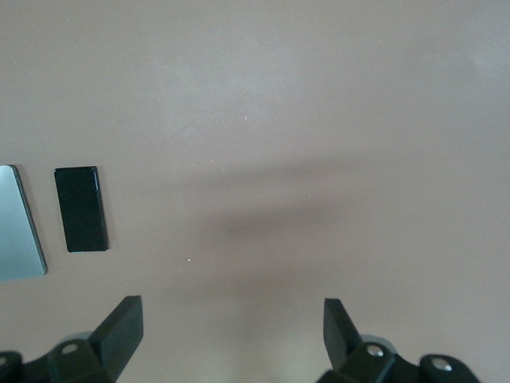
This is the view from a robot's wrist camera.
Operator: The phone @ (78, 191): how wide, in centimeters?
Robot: I'd put it at 7.6 centimeters.
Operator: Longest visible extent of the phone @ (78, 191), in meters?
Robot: My estimate is 0.156 meters.
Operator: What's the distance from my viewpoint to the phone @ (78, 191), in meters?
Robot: Around 0.549 meters.
